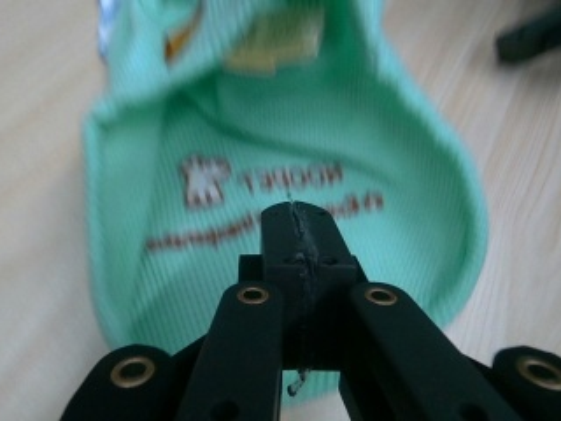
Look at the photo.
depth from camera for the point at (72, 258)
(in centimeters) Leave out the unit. 13.5
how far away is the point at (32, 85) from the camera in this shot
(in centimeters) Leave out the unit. 16.3
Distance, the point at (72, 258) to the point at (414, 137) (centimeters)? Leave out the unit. 14.7
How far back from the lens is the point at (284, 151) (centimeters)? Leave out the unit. 16.8
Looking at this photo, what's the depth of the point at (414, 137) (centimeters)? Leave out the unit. 16.8
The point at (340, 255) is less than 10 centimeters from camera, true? Yes
